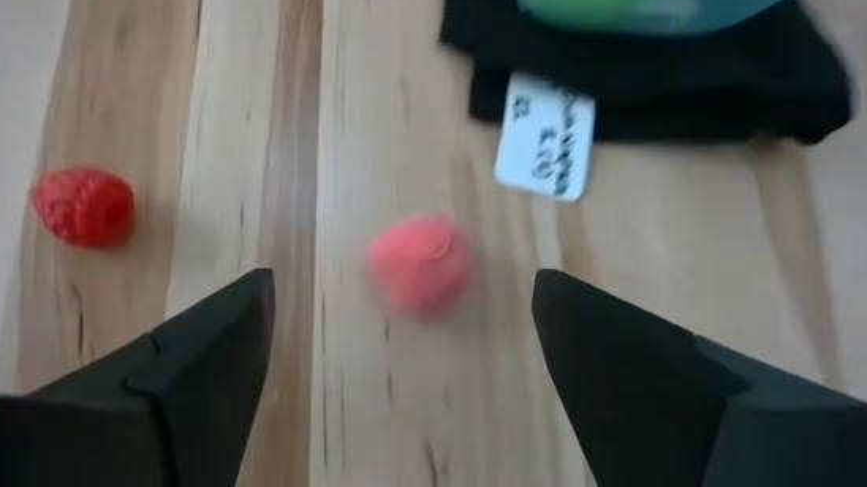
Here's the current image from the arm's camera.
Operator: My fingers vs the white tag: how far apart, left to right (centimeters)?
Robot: 5.8 centimeters right
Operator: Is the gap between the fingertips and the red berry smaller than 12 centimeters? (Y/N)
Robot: Y
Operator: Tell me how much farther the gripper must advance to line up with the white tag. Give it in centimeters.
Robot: about 9.7 centimeters
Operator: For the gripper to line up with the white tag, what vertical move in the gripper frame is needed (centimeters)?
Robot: 1.4 centimeters up
